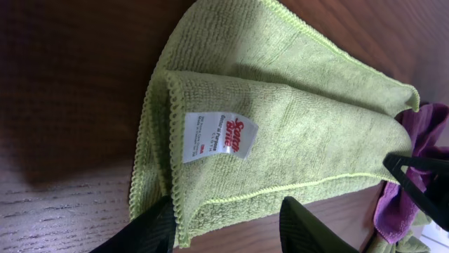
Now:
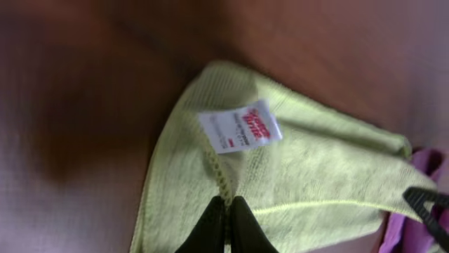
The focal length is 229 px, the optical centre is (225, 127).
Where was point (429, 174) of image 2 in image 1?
[431, 130]
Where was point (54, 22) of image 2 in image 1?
out of view
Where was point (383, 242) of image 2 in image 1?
[382, 194]
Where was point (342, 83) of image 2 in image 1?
[355, 21]
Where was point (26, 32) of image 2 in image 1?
out of view
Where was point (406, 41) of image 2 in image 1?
out of view
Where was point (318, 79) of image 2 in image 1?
[331, 14]
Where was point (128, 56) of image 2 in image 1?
out of view
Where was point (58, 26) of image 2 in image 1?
out of view
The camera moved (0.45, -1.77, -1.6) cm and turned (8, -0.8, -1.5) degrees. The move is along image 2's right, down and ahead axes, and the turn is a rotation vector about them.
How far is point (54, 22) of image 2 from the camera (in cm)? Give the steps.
Same point in image 1: out of view, so can't triangulate
Depth by eye: about 9.1 cm
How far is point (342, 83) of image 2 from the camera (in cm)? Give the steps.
Same point in image 1: (355, 21)
Lens distortion: small
With the camera's turn undone = (355, 21) rotated by (-8, 0.8, 1.5) degrees = (355, 60)
Parallax in y = 60 - 83 = -23 px
Pixels from centre = 60 - 127 = -67 px
Depth = (focal length * move down - pixels from centre * move ahead) / parallax = (229 * (-1.77) - (-67) * (-1.6)) / (-23) = (-405.33 - 107.2) / (-23) = -512.53 / (-23) = 22.3 cm
